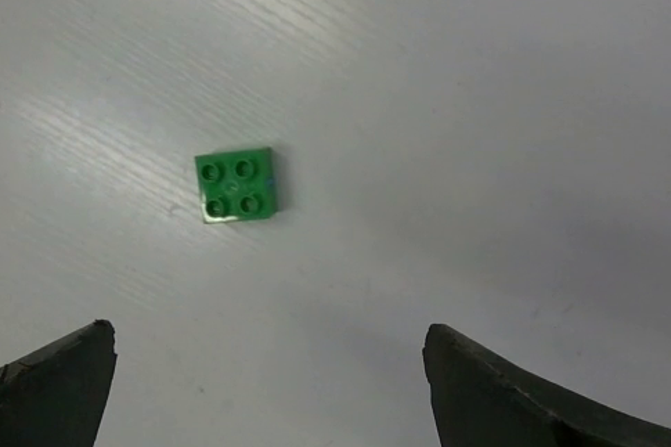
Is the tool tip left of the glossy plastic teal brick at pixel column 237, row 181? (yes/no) no
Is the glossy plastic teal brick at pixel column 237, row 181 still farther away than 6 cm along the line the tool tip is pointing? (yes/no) yes
